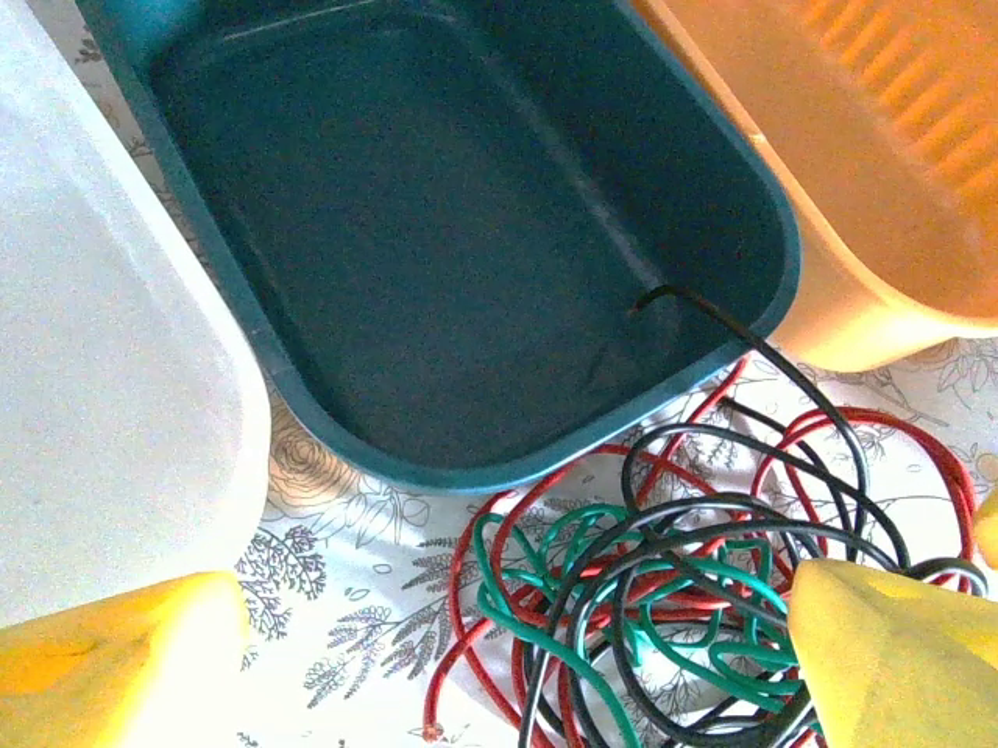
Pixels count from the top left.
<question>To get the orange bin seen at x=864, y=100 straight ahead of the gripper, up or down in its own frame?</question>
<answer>up</answer>
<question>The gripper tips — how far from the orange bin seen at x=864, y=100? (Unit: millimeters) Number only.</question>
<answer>336</answer>
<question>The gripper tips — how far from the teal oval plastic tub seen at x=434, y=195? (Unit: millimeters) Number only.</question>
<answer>190</answer>
